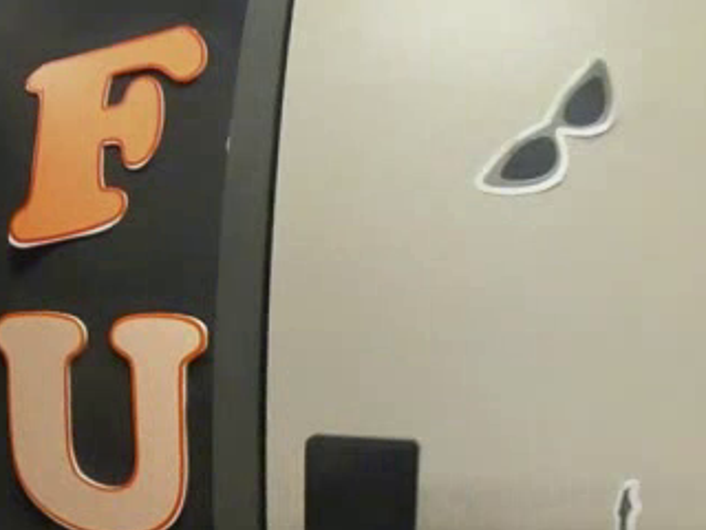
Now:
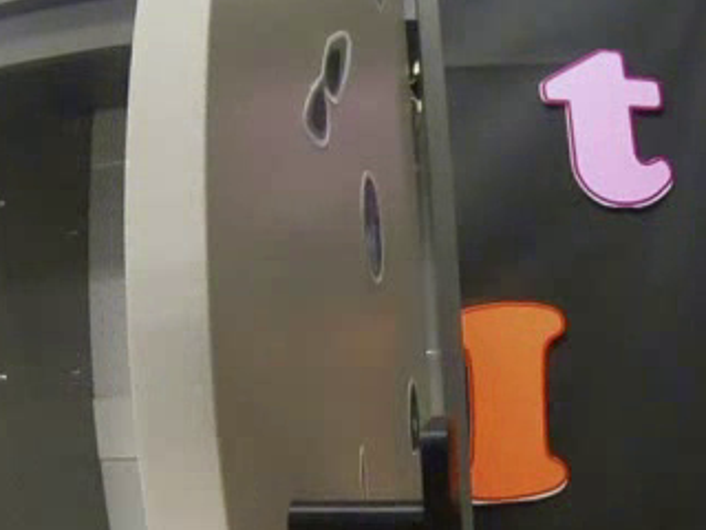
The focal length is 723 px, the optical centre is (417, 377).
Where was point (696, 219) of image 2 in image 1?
out of view
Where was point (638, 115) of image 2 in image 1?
out of view
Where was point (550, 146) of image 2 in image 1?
out of view
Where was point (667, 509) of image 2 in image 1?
out of view
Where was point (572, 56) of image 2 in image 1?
out of view
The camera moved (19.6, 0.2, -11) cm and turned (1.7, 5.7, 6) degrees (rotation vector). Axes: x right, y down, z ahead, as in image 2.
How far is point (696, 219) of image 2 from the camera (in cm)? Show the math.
Match in image 1: out of view, so can't triangulate
Depth ≈ 83.8 cm
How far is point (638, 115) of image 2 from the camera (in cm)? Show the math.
Match in image 1: out of view, so can't triangulate
Depth ≈ 83.7 cm
